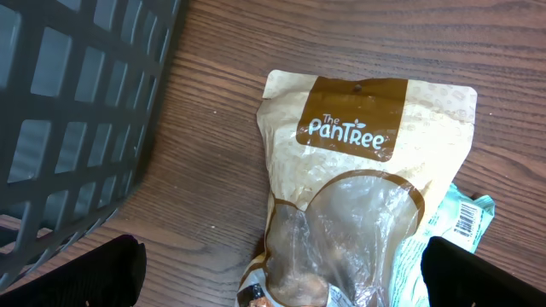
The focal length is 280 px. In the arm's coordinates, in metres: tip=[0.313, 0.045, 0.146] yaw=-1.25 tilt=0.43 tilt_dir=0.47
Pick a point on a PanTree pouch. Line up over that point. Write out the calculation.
PanTree pouch: pixel (367, 174)
Where the gripper would land: (282, 195)
Gap right in the image: about 0.059 m
Gap up in the image: about 0.017 m
Image right, in the arm's axes = (cos(yaw), sin(yaw)) = (cos(-1.25), sin(-1.25)) = (0.315, -0.949)
Image up, in the arm's axes = (-sin(yaw), cos(yaw)) = (0.949, 0.315)
Move = gap right * image right + gap up * image up = 0.059 * (0.315, -0.949) + 0.017 * (0.949, 0.315) = (0.035, -0.051) m
Goal = tip + move = (0.313, 0.045) + (0.035, -0.051) = (0.348, -0.006) m
Distance to move = sqrt(0.035^2 + (-0.051)^2) = 0.062 m
Lined up before the move (within 0.02 m)? 0.062 >= 0.02, so no
